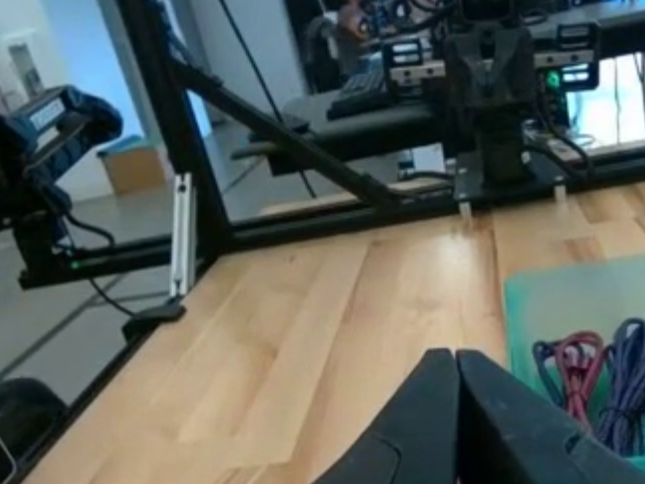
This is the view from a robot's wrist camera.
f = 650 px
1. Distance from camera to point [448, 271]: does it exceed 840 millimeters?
nope
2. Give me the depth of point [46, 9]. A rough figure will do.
5024 millimeters
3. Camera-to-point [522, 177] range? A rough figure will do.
714 millimeters
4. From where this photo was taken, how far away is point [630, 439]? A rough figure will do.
308 millimeters
